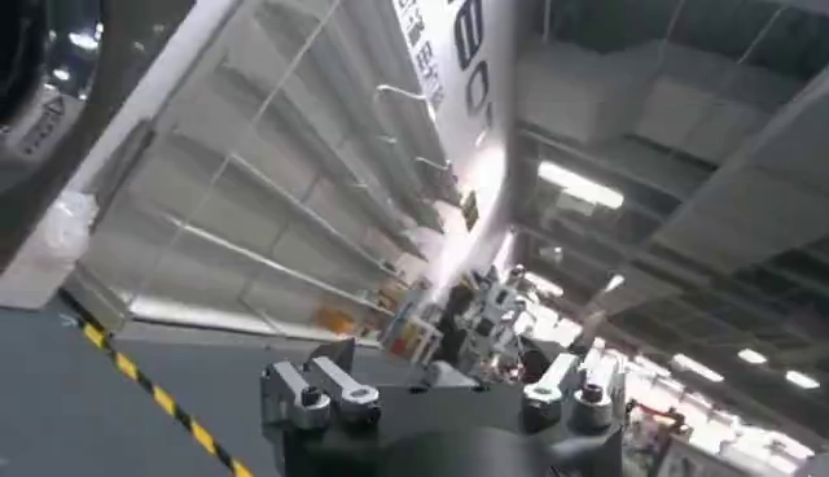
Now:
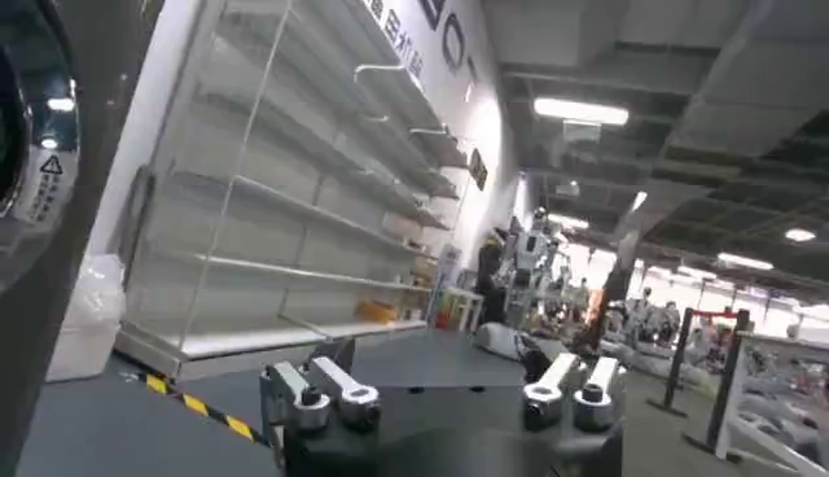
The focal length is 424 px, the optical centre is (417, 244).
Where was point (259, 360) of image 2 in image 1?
[208, 339]
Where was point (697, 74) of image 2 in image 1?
[692, 183]
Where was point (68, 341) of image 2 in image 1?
[15, 268]
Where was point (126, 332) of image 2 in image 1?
[79, 275]
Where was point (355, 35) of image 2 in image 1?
[386, 57]
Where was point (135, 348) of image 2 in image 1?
[83, 293]
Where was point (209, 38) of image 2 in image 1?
[247, 18]
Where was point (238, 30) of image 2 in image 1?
[277, 19]
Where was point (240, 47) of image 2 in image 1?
[274, 37]
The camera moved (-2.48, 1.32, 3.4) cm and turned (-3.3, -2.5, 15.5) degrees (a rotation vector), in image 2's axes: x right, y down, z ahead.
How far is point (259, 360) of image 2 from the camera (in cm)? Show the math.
Same point in image 1: (208, 339)
Lens distortion: small
With the camera's turn undone = (208, 339) rotated by (3.3, 2.5, -15.5) degrees = (262, 360)
Parallax in x = 262 - 259 = 3 px, too small to triangulate
Estimated depth ≈ 192.5 cm
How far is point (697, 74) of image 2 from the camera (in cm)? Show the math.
Same point in image 1: (692, 183)
Lens distortion: small
With the camera's turn undone = (692, 183) rotated by (3.3, 2.5, -15.5) degrees = (692, 79)
Parallax in x = 692 - 697 = -5 px, too small to triangulate
Estimated depth ≈ 400.5 cm
